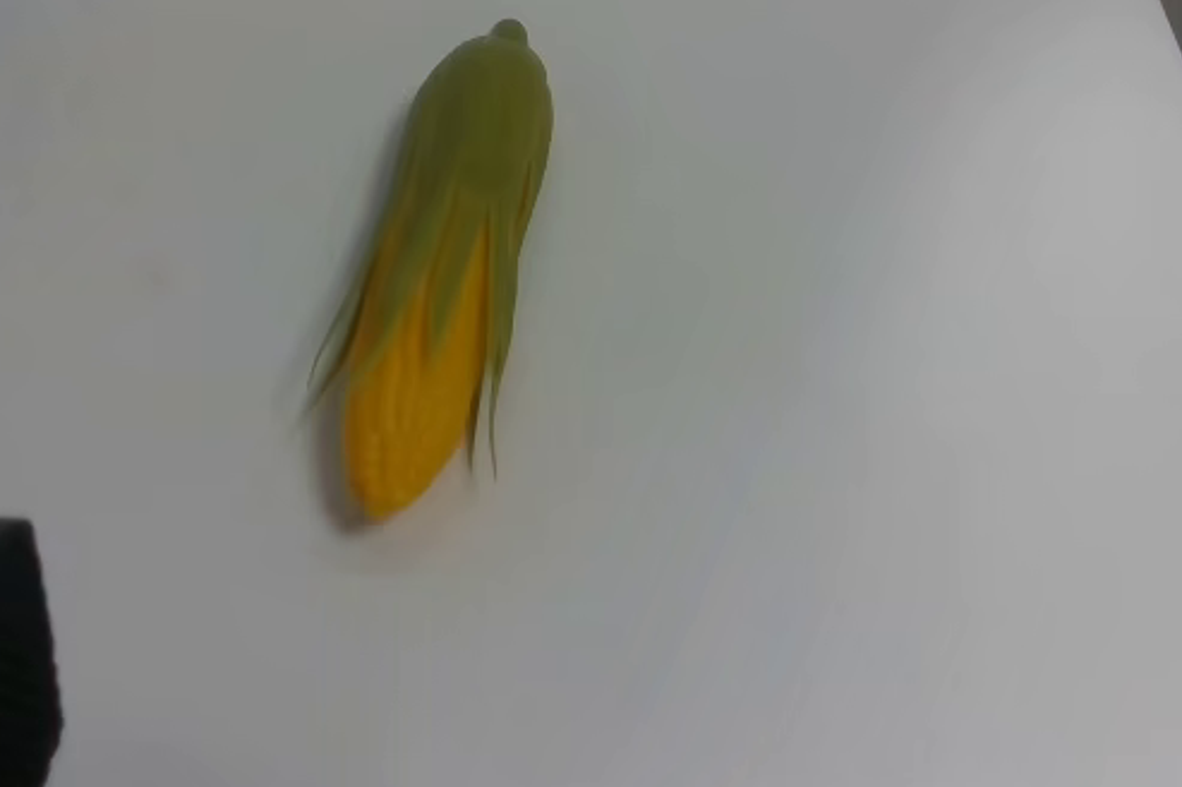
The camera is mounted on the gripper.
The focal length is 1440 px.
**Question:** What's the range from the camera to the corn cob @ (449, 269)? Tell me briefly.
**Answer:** Seen from the camera, the corn cob @ (449, 269) lies at a depth of 0.428 m.

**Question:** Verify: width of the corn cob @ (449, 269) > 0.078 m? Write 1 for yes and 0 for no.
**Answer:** 0

